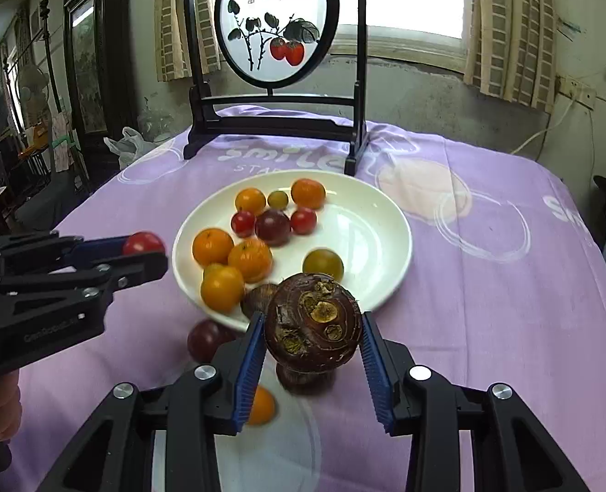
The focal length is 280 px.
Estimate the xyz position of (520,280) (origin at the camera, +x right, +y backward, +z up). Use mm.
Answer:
(249, -253, -39)

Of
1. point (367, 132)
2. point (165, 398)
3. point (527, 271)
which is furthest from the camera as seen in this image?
point (367, 132)

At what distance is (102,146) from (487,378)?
1903 millimetres

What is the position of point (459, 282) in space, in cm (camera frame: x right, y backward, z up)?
(16.6, -26.7, -3.8)

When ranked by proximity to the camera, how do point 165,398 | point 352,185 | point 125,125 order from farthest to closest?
point 125,125 → point 352,185 → point 165,398

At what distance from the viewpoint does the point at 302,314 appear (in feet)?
0.350

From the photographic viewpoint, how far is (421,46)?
766 mm

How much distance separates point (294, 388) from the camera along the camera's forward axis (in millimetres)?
204

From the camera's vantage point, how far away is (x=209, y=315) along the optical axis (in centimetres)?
21.7

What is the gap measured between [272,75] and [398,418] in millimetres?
523

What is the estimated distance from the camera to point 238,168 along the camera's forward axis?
0.457 m

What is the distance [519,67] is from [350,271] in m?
0.861

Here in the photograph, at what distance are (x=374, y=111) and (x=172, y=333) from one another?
1.053 meters

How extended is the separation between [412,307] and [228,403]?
0.730ft

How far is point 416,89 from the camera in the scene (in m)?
0.871

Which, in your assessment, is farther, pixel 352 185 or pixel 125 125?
pixel 125 125

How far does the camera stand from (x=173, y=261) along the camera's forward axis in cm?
26.6

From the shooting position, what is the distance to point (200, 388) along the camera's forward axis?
6.9 cm

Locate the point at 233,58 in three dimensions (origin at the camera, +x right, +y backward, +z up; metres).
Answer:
(-0.145, -0.471, 0.381)

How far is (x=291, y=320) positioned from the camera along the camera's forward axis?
105 mm

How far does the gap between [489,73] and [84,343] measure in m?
1.033

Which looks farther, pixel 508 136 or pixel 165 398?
pixel 508 136

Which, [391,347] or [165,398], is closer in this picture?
[165,398]
